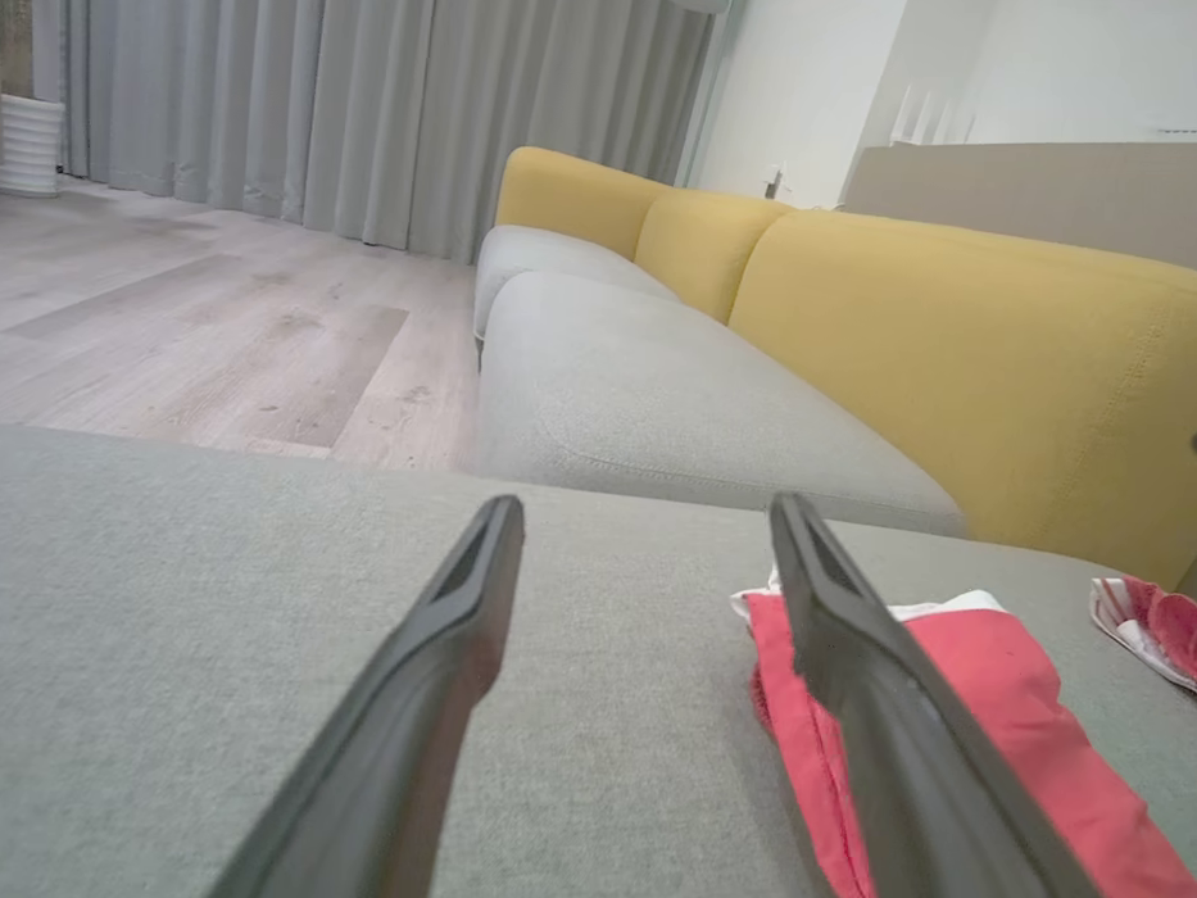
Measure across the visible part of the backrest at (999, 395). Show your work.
True size ≈ 40.1 cm
Edges: (968, 522), (1039, 241)
Size in pixels = √((1039 - 968)² + (522 - 241)²) = 290 px
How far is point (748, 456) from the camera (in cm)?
68.4
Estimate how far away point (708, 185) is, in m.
2.955
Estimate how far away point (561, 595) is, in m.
0.304
